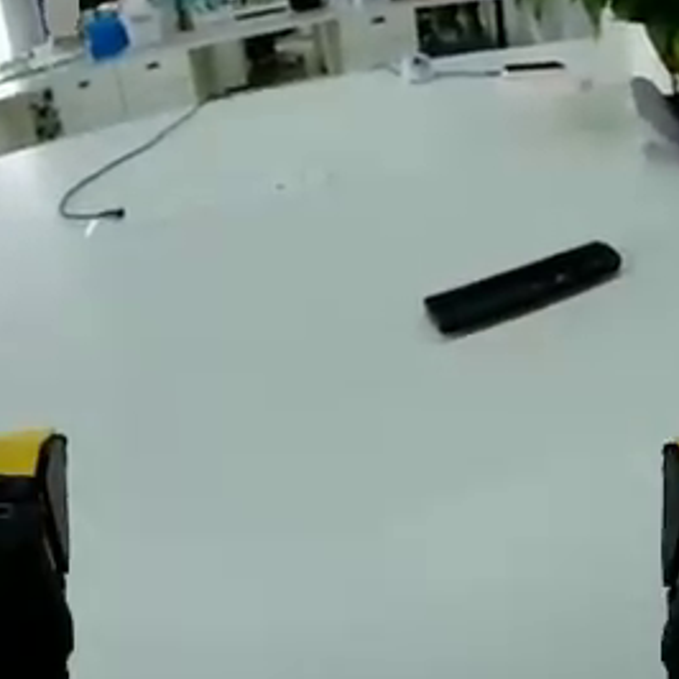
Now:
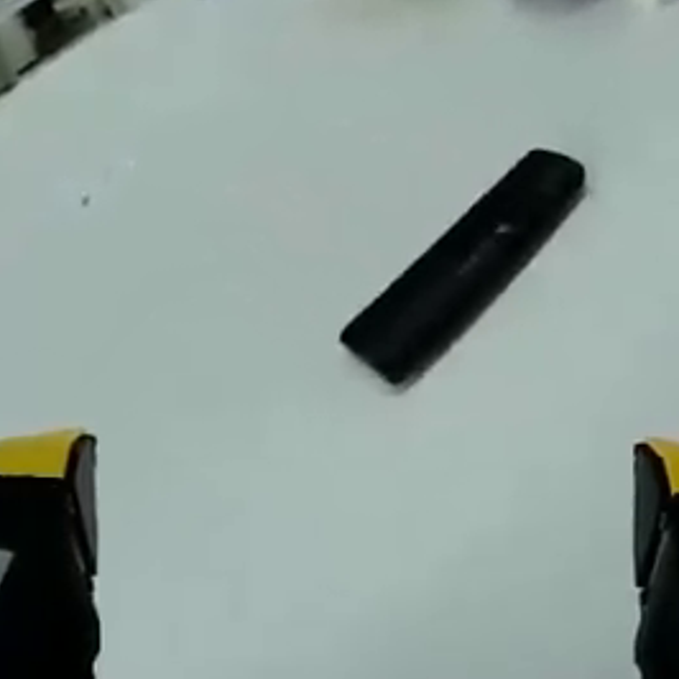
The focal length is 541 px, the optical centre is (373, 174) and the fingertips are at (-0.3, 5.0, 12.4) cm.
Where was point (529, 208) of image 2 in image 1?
[579, 270]
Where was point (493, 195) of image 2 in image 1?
[562, 256]
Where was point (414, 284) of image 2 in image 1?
[491, 286]
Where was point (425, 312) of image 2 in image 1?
[487, 303]
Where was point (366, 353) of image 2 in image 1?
[438, 315]
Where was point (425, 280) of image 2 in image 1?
[498, 286]
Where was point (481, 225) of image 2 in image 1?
[548, 270]
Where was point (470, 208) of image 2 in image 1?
[546, 258]
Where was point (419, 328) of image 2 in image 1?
[478, 310]
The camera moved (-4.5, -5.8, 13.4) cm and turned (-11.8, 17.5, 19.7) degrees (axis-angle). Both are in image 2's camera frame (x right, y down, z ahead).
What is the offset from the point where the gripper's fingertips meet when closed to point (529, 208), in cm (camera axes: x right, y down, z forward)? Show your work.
Match in image 1: (579, 270)
Lens distortion: too large to triangulate
Depth ≈ 26.0 cm
Right of the camera ≈ 7.7 cm
Down from the camera ≈ 1.7 cm
Offset = (right, down, depth) − fingertips = (7.7, 1.7, 26.0) − (-0.3, 5.0, 12.4) = (8.0, -3.3, 13.6) cm
Would closing now pinch that exact spot? no
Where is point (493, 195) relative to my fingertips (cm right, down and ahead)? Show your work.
Match in image 1: (562, 256)
Lens distortion: too large to triangulate
Depth ≈ 27.2 cm
Right of the camera = (x − centre x) × depth ÷ focal length = (493 − 373) × 27.2 ÷ 541 = 6.0 cm
Down from the camera = (y − centre y) × depth ÷ focal length = (195 − 174) × 27.2 ÷ 541 = 1.1 cm
Offset = (right, down, depth) − fingertips = (6.0, 1.1, 27.2) − (-0.3, 5.0, 12.4) = (6.3, -3.9, 14.8) cm
Would closing now pinch that exact spot? no
